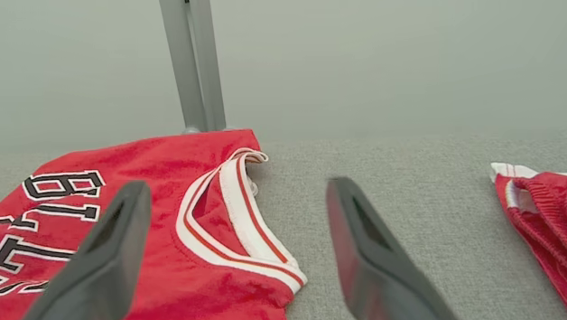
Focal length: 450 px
pixel (432,36) rearward offset from pixel (124,169)	32.0 cm
distance camera to pixel (183,4)	67.1 cm
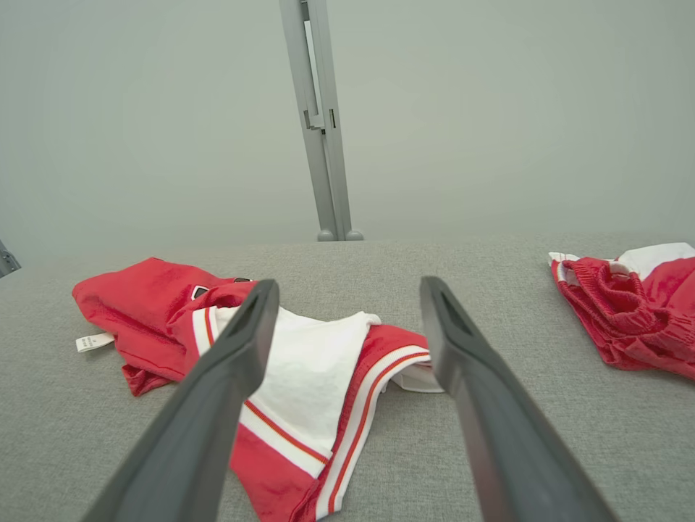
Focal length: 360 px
pixel (689,206) rearward offset from pixel (650,485)	47.5 cm
distance camera to pixel (446,201)	75.0 cm
